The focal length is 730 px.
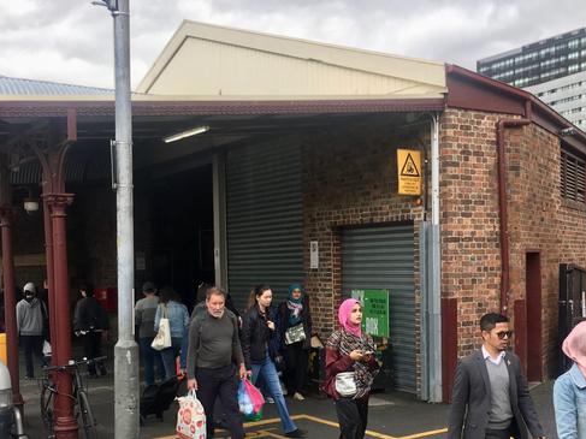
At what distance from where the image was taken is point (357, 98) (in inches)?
372

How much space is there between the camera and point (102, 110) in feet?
26.1

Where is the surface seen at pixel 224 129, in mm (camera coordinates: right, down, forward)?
(-1001, -1319, 10657)

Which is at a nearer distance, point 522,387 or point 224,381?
point 522,387

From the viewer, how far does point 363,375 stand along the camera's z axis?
618cm

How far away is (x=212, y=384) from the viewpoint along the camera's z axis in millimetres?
7280

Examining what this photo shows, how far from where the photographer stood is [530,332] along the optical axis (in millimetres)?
11414

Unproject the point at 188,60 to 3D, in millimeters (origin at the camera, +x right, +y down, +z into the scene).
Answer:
(-2440, -3707, 17044)

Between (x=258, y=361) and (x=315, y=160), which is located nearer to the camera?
(x=258, y=361)

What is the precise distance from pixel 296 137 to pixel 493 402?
846cm

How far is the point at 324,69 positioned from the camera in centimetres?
1248

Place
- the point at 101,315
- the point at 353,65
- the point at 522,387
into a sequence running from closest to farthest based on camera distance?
the point at 522,387 < the point at 353,65 < the point at 101,315

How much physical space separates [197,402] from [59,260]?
2.36 m

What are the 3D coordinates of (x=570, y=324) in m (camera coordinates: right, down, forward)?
(4.57, 1.72, 11.83)

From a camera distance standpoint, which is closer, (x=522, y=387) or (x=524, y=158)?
(x=522, y=387)

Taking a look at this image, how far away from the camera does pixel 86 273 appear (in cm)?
1992

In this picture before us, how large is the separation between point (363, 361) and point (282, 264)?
23.1ft

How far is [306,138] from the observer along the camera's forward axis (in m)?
12.4

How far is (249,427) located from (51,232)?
329cm

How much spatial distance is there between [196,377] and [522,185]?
606 centimetres

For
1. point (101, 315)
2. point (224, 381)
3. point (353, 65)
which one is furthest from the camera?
point (101, 315)

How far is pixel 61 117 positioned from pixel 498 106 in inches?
241

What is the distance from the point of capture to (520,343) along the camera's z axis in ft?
35.2
